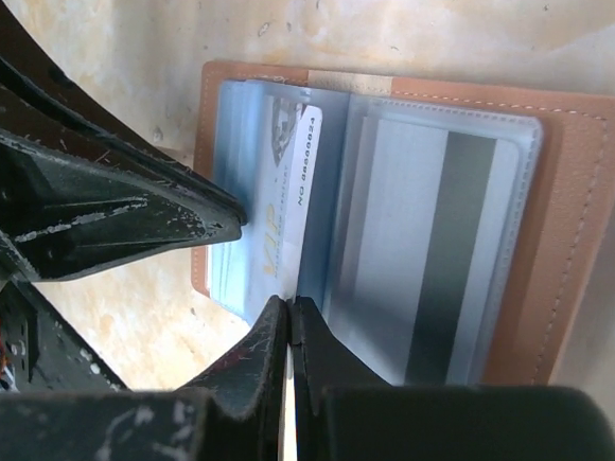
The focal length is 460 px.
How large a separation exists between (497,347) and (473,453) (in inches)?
3.87

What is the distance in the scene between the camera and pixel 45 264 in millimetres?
171

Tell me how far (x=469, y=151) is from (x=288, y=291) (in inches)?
2.85

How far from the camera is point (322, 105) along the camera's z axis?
0.146 meters

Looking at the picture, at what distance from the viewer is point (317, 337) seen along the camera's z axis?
10.4 centimetres

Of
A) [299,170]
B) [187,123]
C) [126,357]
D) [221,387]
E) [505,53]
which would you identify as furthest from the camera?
[126,357]

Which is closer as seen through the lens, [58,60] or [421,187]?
[421,187]

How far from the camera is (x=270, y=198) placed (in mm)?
164

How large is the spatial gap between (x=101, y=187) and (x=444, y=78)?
0.118m

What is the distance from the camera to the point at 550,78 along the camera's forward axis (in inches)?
4.47

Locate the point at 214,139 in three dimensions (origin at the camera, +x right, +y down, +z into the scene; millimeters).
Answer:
(-38, -37, 190)

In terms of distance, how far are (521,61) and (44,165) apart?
0.149 meters

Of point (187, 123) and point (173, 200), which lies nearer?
point (173, 200)

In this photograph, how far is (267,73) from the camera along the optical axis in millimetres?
174

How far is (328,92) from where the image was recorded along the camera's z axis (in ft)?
0.483

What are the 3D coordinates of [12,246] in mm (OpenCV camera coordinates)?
(-104, 6, 159)

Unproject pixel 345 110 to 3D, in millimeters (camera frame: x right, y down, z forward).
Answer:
(12, -38, 146)

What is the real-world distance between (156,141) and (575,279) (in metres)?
0.193

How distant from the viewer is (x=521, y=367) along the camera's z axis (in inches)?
4.62

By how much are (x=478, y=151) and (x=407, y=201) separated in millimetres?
25

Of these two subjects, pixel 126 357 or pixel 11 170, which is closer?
pixel 11 170

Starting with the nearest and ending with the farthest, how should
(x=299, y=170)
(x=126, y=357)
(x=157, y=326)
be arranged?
(x=299, y=170) < (x=157, y=326) < (x=126, y=357)

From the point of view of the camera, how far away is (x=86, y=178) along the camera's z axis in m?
0.157
